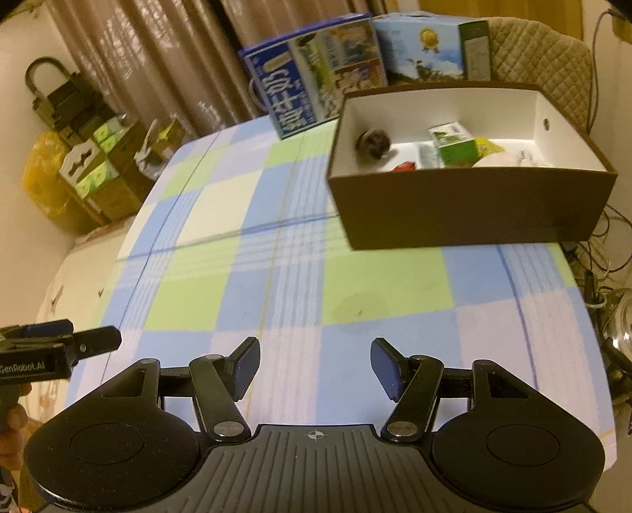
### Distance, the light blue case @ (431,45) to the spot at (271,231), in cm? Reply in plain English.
A straight line from the light blue case @ (431,45) to the spot at (271,231) would be 48.0 cm long.

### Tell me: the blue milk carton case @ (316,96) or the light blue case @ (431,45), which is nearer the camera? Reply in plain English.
Weighing the blue milk carton case @ (316,96) against the light blue case @ (431,45) for camera distance, the nearer is the light blue case.

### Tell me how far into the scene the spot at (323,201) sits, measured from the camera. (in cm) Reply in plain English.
The spot at (323,201) sits 45.5 cm from the camera.

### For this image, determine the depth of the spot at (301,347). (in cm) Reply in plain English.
The estimated depth of the spot at (301,347) from the camera is 32.2 cm.

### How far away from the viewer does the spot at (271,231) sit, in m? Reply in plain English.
In this image, the depth of the spot at (271,231) is roughly 0.452 m.

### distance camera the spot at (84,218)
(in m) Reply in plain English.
The camera is separated from the spot at (84,218) by 1.321 m.

